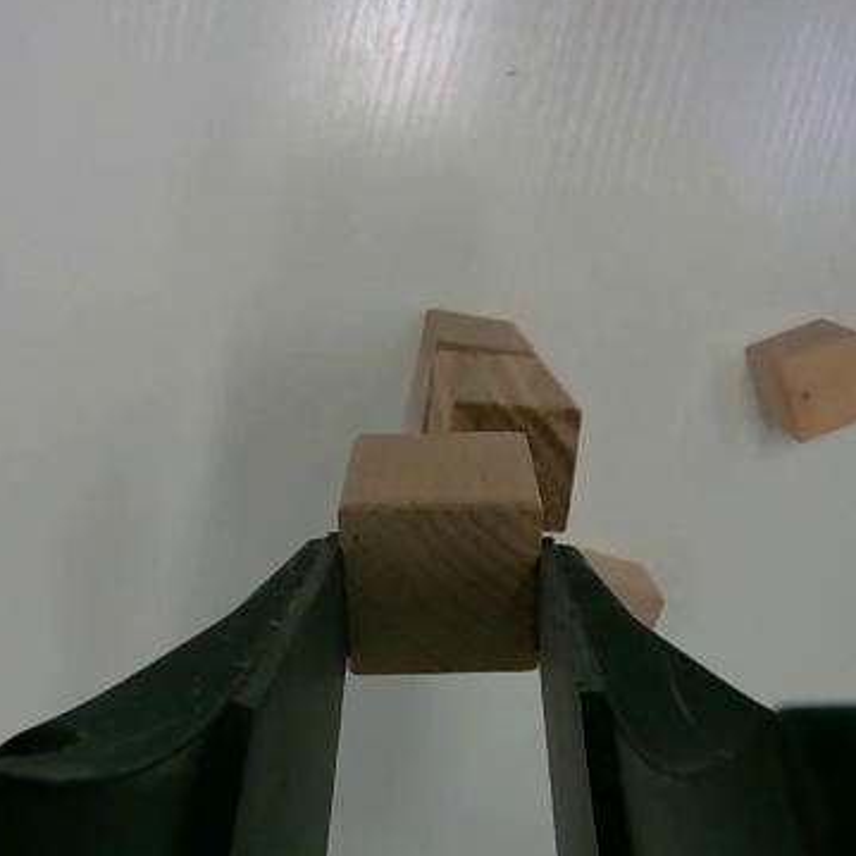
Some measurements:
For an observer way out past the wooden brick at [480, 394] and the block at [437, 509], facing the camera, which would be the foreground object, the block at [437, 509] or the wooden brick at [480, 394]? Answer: the wooden brick
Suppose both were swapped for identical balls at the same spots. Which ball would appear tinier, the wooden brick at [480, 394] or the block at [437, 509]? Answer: the wooden brick
